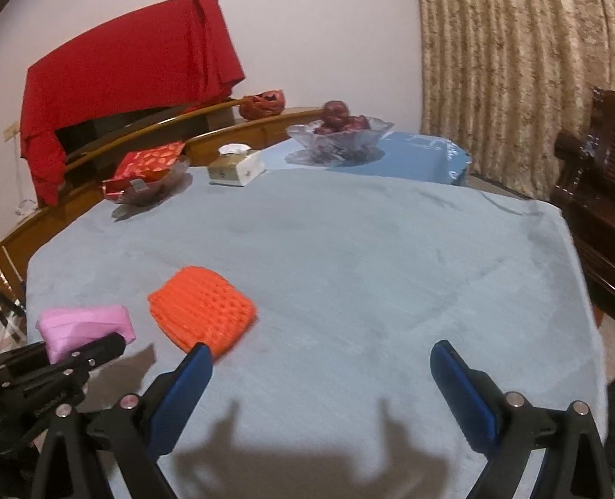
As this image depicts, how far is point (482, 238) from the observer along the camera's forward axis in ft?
0.955

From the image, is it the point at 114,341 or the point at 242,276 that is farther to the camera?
the point at 242,276

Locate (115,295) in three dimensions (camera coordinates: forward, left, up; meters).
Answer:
(0.303, 0.266, -0.058)

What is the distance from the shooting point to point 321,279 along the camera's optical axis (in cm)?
27.6

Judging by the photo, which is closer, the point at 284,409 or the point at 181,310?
the point at 284,409

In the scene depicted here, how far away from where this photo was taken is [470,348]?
0.176m

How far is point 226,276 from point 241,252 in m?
0.049

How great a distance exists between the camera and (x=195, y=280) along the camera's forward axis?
24.0cm

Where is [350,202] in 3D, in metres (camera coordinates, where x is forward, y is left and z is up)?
(0.412, -0.065, 0.073)

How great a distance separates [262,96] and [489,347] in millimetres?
1457

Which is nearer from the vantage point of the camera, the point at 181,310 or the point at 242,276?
the point at 181,310

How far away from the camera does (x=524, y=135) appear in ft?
4.413

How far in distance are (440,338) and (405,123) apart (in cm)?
237.0

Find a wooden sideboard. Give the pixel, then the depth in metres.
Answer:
[96,195], 0.994 metres

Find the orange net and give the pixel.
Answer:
(204, 310)

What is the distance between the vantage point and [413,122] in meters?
2.129

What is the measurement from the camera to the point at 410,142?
761 millimetres

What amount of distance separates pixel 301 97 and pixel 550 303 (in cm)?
179.3

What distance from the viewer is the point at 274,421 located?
0.157 m
